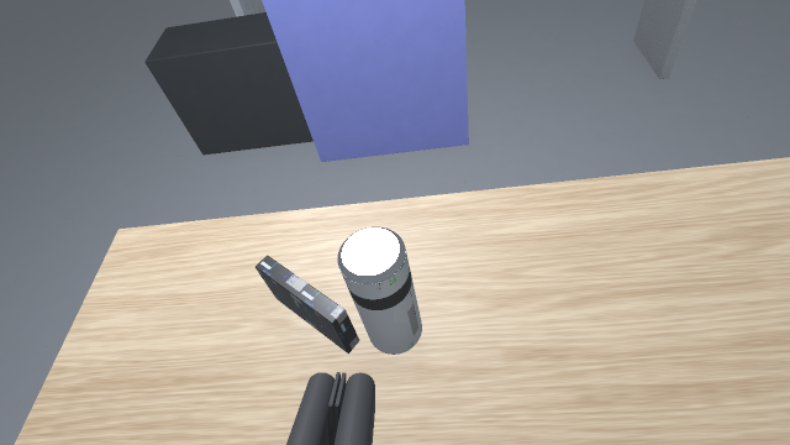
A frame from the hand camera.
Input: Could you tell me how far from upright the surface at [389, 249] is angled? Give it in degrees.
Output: 90 deg
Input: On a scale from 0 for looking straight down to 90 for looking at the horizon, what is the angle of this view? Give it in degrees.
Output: 40 deg
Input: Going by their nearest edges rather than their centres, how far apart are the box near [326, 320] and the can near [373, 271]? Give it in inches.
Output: 0.4 inches
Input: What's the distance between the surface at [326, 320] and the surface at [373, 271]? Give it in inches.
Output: 3.6 inches
